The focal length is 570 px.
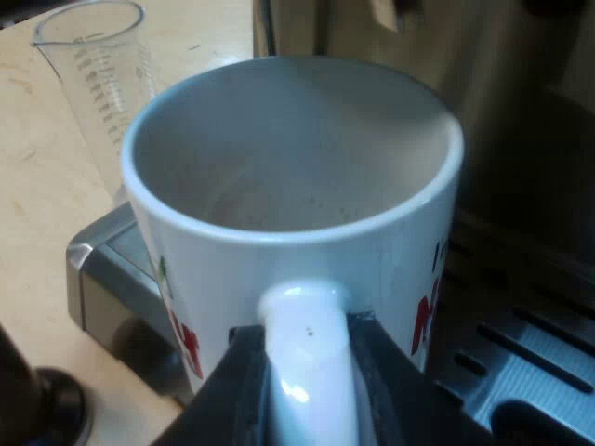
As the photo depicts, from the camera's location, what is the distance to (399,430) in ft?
0.234

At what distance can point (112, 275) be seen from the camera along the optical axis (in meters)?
0.240

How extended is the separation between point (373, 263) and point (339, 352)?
2.6 centimetres

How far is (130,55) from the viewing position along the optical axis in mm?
280

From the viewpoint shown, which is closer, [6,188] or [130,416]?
[130,416]

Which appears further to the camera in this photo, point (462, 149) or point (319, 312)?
point (462, 149)

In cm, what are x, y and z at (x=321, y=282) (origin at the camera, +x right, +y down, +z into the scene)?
(0.3, 1.0, 12.0)

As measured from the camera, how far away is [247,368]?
9.1 centimetres

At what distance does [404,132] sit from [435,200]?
0.046 meters

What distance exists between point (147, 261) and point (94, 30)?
0.482ft

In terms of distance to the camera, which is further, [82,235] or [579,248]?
[82,235]

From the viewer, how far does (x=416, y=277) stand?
13.8cm

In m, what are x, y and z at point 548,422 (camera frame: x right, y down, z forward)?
(0.079, 0.062, 0.187)

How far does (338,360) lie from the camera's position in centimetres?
10.1

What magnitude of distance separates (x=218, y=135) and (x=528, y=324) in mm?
133

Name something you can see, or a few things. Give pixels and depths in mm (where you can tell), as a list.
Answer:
- measuring glass [102, 84]
- bench [37, 214]: 353 mm

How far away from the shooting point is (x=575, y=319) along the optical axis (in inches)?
8.43

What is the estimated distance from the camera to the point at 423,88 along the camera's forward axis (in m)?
0.156
